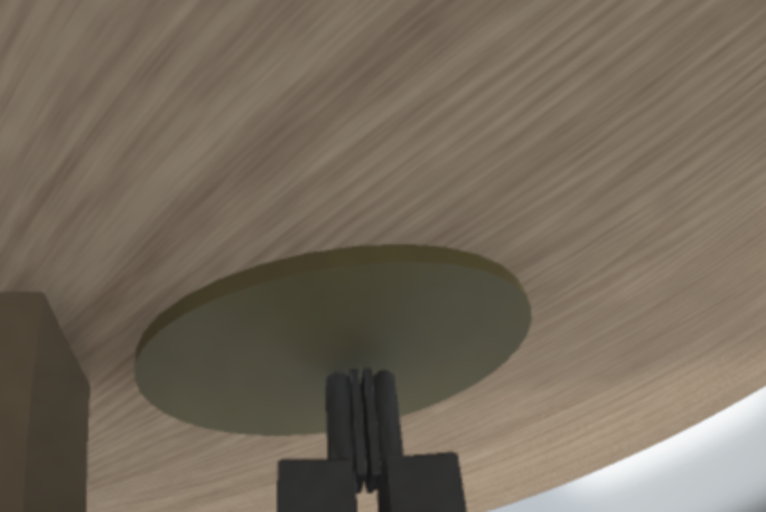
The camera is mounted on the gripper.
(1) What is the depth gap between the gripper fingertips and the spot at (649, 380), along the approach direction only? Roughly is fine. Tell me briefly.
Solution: The spot at (649, 380): 41mm.
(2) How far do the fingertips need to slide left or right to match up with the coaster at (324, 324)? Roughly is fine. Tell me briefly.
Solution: Estimate: 9mm to the left.
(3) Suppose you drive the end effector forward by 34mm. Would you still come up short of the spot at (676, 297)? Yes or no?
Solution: No.
